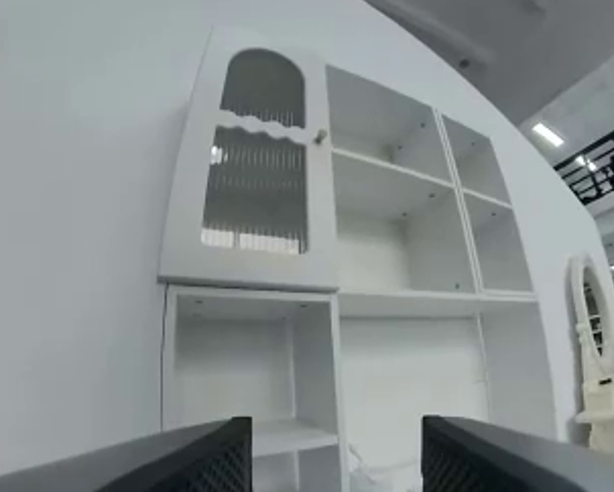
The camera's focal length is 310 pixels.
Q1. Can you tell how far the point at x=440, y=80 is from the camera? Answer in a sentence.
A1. Its depth is about 149.2 centimeters.

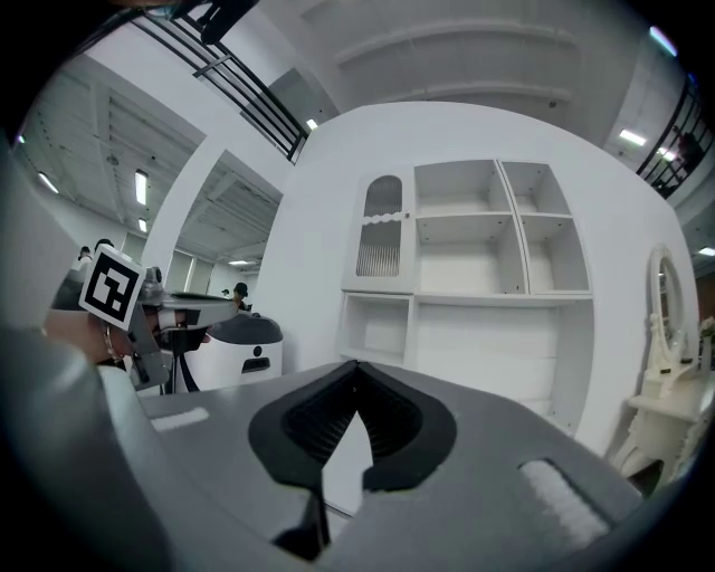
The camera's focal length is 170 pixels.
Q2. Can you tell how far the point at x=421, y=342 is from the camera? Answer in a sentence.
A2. Its depth is about 73.2 centimeters.

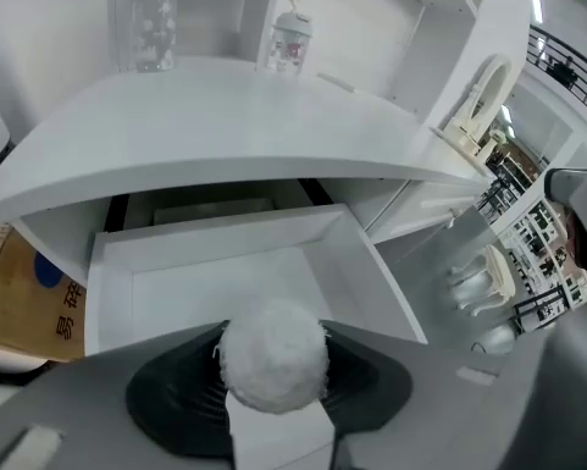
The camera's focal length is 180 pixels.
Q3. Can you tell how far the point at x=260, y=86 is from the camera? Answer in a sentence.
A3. Its depth is about 19.0 centimeters.

